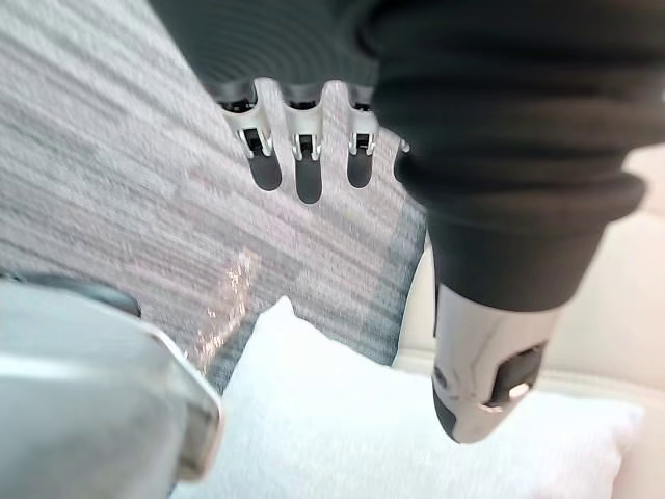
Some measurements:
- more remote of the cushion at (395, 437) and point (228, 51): the cushion at (395, 437)
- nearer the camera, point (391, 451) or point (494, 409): point (494, 409)
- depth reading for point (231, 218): 44.3 centimeters
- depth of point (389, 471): 22.7 centimeters
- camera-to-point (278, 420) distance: 28.8 centimeters
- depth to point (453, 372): 7.4 centimeters
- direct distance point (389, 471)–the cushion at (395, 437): 2.4 centimeters
